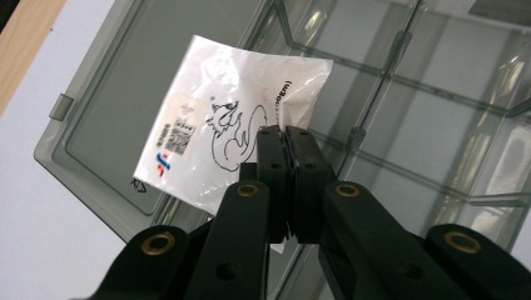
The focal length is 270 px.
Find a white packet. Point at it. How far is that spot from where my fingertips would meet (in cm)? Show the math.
Where the fingertips would meet: at (290, 165), depth ≈ 11.2 cm
White packet: at (241, 90), depth ≈ 11.1 cm
Ahead = object depth - fingertip depth = 11.1 - 11.2 = -0.1 cm
Right of the fingertips ≈ -2.0 cm
Down from the fingertips ≈ -3.1 cm
Distance = sqrt(ahead^2 + right^2 + down^2) = sqrt((-0.1)^2 + (-2.0)^2 + (-3.1)^2) = 3.7 cm
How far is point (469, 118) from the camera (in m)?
0.141
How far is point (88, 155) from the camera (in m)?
0.192
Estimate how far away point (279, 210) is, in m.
0.081
